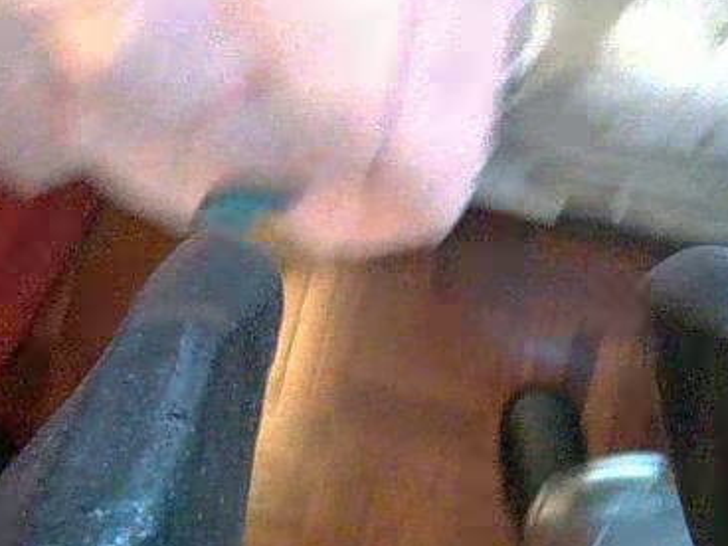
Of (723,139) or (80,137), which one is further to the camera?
(80,137)

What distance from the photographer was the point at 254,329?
0.285ft

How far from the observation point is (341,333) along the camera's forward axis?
0.70 m

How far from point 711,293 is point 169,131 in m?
0.27

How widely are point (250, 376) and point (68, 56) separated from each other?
219 mm

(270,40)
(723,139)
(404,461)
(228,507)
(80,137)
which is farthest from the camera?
(404,461)

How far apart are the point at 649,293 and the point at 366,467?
2.028 feet

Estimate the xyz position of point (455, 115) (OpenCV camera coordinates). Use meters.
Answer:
(0.032, -0.055, 0.277)

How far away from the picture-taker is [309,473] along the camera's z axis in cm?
70.3

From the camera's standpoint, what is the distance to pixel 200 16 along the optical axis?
0.821ft

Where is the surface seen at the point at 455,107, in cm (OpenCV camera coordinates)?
(3.2, -5.8, 27.5)

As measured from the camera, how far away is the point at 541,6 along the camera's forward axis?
0.26 m

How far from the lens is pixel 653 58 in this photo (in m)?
0.27

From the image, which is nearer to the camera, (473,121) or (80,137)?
(473,121)

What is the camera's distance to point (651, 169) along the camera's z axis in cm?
34.5

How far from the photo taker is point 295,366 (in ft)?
2.31

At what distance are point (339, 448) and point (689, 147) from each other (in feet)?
1.53
